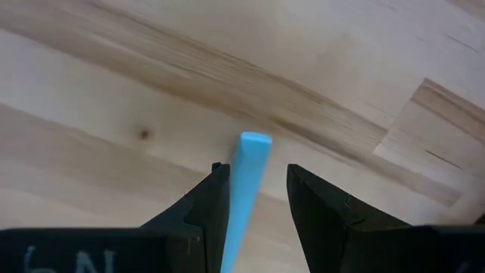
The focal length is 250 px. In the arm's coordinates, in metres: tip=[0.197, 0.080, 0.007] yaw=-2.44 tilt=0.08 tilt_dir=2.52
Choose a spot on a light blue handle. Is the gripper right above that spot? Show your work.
Light blue handle: at (244, 189)
Going straight down, the gripper lands at: (262, 163)
Offset right in the picture ~ -0.009 m
Offset up in the picture ~ -0.015 m
Picture right, in the arm's axes = (cos(yaw), sin(yaw)) = (cos(-2.44), sin(-2.44)) = (-0.764, -0.645)
Picture up, in the arm's axes = (-sin(yaw), cos(yaw)) = (0.645, -0.764)
Move = offset right * picture right + offset up * picture up = -0.009 * (-0.764, -0.645) + (-0.015) * (0.645, -0.764) = (-0.003, 0.017) m
New position = tip + move = (0.197, 0.080) + (-0.003, 0.017) = (0.194, 0.097) m
Distance to move = sqrt((-0.003)**2 + 0.017**2) = 0.017 m
Lined up (within 0.02 m)? 0.017 < 0.02, so yes
